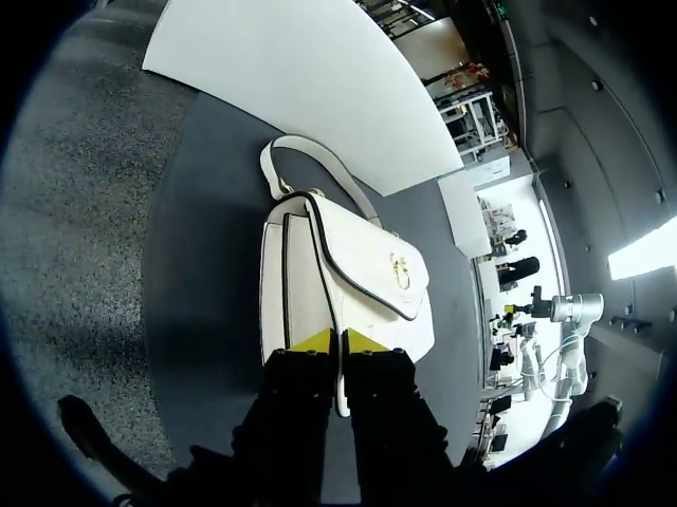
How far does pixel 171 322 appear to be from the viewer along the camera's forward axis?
10.5 cm

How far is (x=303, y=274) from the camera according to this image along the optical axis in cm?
13.5

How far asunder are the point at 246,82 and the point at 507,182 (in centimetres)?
582.3

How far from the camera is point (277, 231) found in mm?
162

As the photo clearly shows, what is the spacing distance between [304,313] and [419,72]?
394.5cm

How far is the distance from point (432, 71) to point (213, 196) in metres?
3.844

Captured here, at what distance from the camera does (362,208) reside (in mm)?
298

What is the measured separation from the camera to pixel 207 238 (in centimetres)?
13.8

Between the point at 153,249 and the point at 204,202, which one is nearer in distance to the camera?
the point at 153,249

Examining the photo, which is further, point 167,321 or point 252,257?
point 252,257

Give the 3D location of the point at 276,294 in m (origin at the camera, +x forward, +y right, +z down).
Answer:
(0.140, -0.040, 0.027)

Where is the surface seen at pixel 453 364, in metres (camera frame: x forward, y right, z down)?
(0.495, 0.314, 0.308)

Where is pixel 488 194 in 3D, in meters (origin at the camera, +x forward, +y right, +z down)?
(4.629, 3.809, -1.452)

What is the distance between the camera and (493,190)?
4.465 m

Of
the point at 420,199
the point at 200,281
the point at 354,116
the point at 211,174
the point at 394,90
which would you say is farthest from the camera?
the point at 420,199

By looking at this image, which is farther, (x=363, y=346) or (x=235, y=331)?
(x=235, y=331)

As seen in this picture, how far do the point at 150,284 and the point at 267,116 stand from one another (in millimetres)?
189

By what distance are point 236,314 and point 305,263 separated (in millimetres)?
63

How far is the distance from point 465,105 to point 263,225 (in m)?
3.618

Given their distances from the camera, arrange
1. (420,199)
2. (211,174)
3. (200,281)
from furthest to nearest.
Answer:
(420,199), (211,174), (200,281)

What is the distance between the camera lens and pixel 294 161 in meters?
0.225

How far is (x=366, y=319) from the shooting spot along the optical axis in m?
0.138

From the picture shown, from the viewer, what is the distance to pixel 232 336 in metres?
0.134
